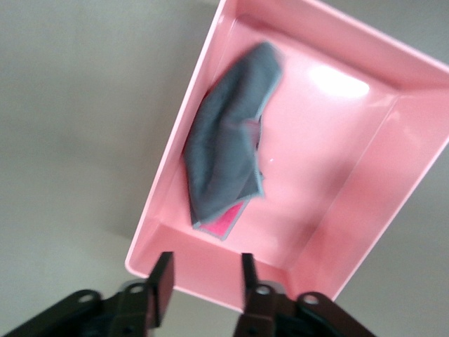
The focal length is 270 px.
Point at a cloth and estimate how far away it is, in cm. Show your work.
Pixel: (224, 155)
Endpoints: (213, 235), (241, 56)
Size in the image = √((241 - 213)² + (235 - 56)²) = 181 px
Physical size ≈ 24.8 cm
Distance from the camera = focal length · physical size / size in the image = 270 · 24.8 / 181 = 37.0 cm
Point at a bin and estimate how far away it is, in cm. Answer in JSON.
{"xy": [365, 210], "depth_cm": 31.1}
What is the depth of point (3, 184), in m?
0.388
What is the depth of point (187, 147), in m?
0.349
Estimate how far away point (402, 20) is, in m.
0.308
